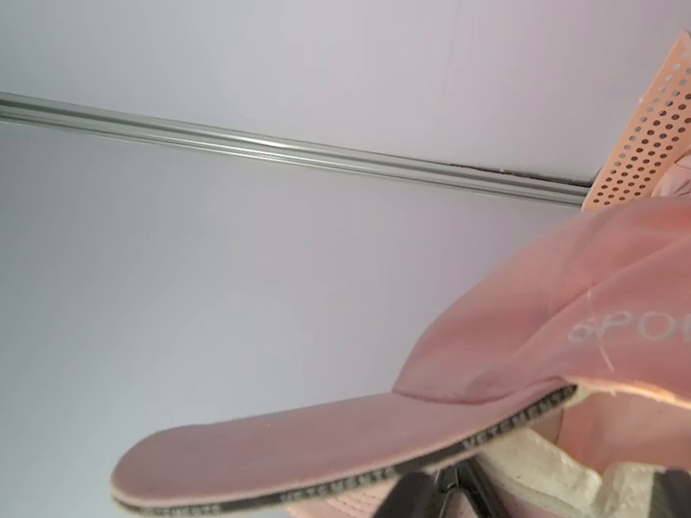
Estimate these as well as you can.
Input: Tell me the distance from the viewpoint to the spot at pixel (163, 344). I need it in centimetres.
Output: approx. 79.7 cm
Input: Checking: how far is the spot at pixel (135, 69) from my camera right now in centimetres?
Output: approx. 77.1 cm
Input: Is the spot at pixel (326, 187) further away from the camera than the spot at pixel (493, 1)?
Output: yes
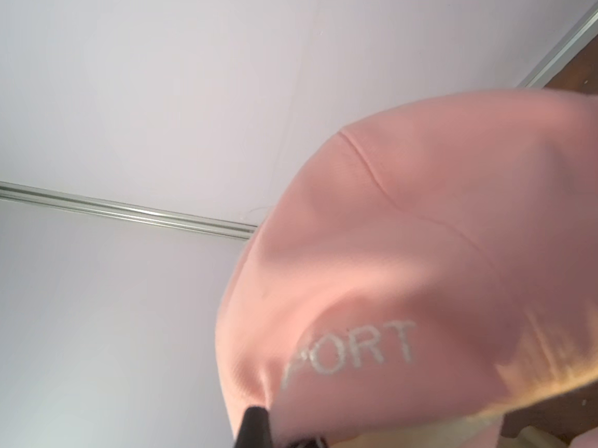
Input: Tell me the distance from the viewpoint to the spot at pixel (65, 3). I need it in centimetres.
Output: approx. 39.8 cm
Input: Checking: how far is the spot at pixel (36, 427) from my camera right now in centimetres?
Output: approx. 59.4 cm
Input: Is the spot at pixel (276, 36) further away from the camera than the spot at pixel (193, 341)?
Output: no
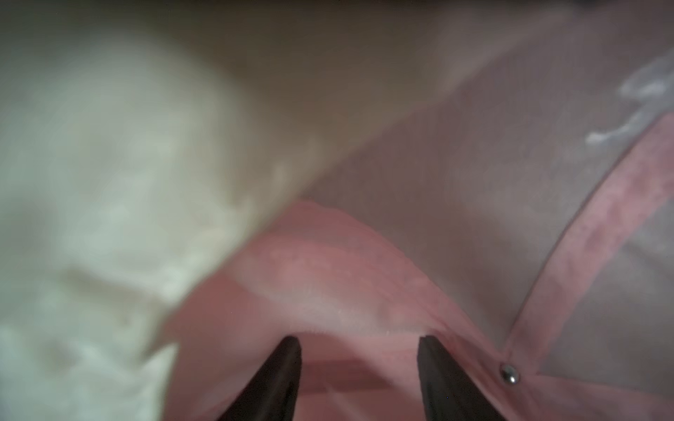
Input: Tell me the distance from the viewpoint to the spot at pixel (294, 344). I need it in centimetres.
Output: approx. 9.7 cm
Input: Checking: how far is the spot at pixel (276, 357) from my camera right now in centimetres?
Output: approx. 8.6 cm
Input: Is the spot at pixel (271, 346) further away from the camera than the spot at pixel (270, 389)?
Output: yes
